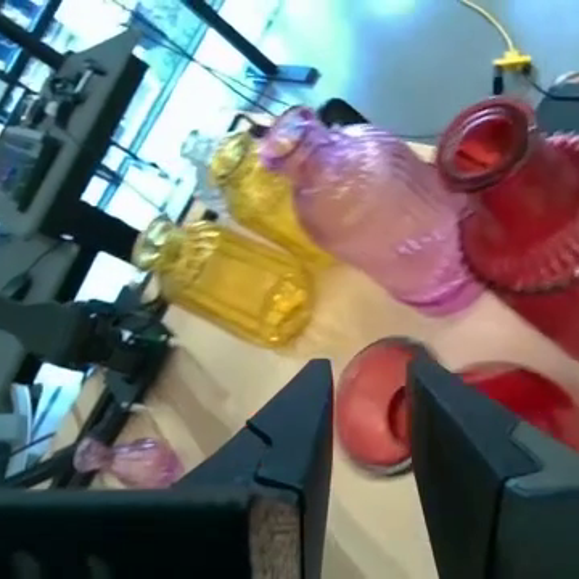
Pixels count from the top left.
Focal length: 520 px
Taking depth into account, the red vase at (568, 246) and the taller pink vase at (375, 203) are 86 millimeters apart.
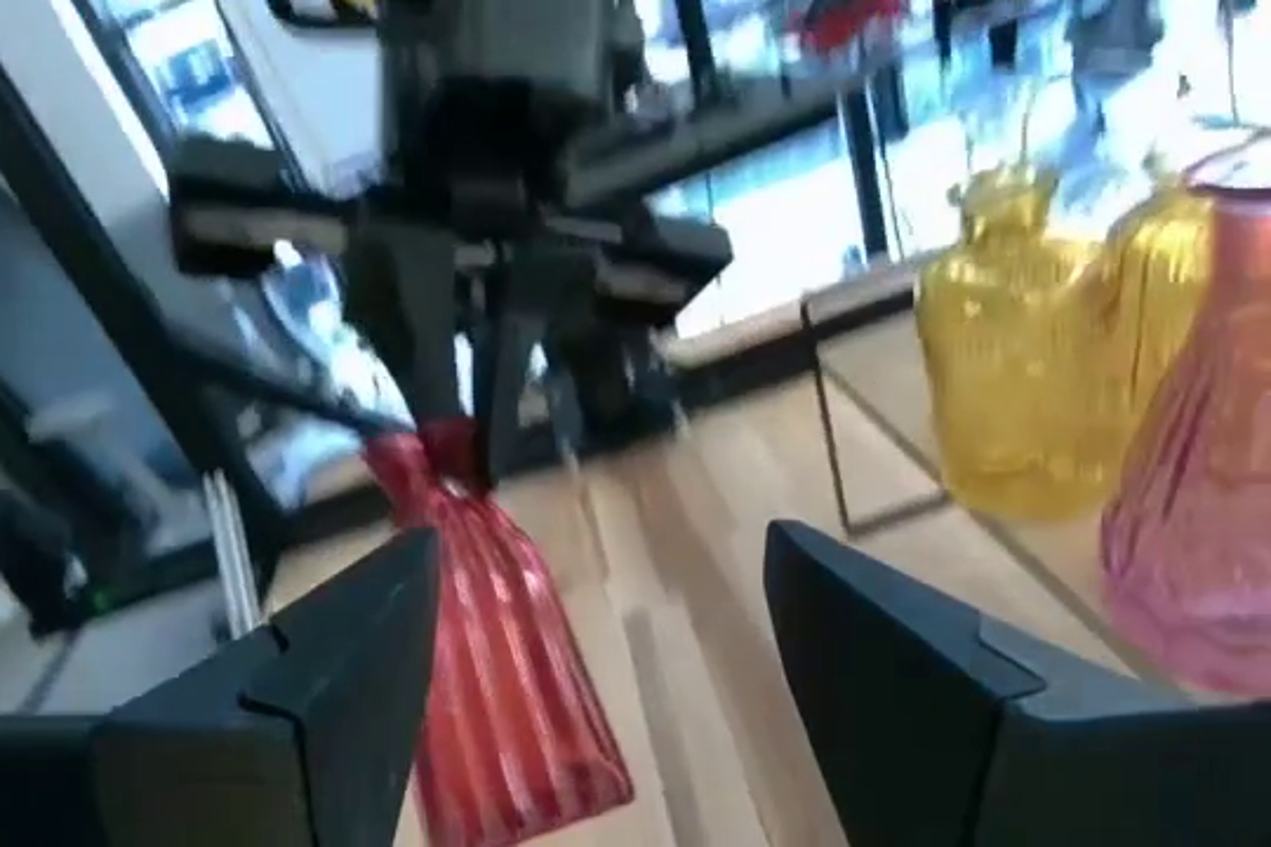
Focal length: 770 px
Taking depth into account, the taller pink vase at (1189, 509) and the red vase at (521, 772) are 195 millimeters apart.
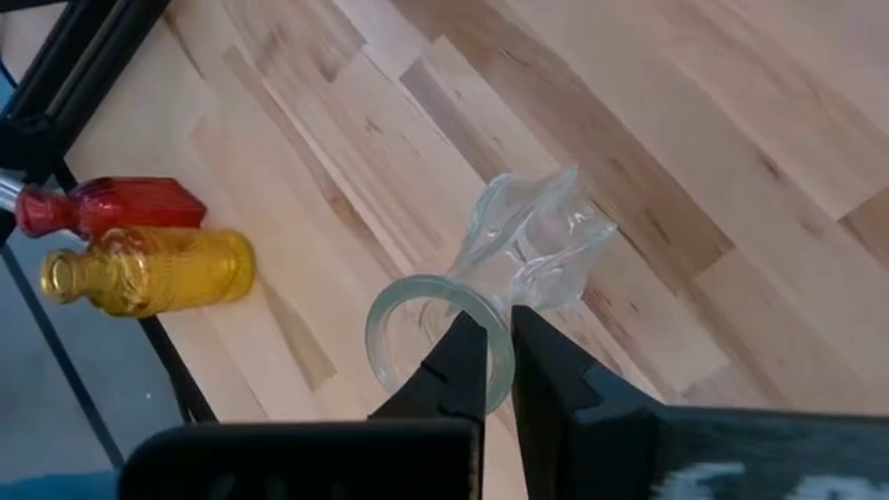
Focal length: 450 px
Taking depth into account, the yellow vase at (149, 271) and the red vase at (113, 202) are 81 millimeters apart.
